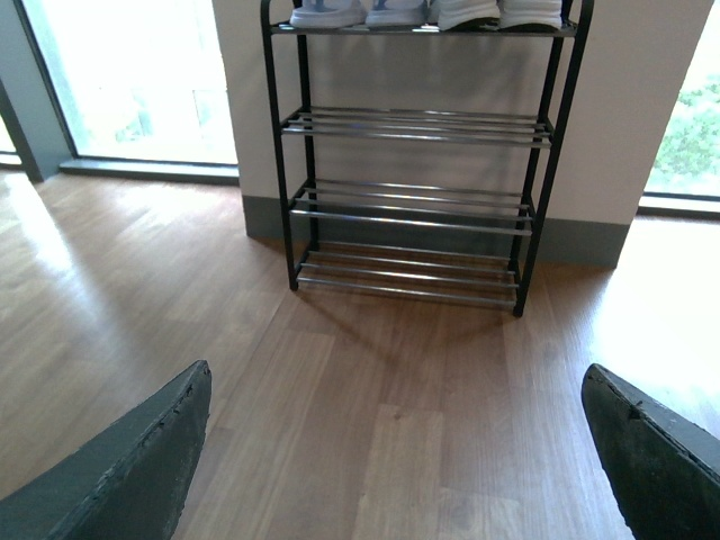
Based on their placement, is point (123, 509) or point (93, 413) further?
point (93, 413)

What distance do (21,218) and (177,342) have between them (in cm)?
88.6

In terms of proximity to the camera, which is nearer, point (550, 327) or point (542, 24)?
point (542, 24)

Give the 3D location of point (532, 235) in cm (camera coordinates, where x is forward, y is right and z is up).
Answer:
(91.4, 35.2, 8.1)

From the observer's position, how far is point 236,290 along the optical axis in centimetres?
103.6

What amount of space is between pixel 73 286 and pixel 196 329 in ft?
1.284

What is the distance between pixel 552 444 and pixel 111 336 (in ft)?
2.793

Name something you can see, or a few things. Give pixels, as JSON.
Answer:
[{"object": "shoe rack", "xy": [411, 152]}]

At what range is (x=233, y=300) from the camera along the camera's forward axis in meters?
1.005

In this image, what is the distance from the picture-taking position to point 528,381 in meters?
0.798

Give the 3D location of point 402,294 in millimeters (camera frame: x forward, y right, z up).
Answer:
(1021, 95, -43)

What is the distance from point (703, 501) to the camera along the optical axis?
0.223 ft

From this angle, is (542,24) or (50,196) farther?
(50,196)

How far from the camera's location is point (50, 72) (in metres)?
1.559

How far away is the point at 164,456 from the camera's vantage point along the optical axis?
7.9cm

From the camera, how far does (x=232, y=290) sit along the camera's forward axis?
1.036 metres

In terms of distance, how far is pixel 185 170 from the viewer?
5.356ft

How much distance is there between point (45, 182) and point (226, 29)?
3.467ft
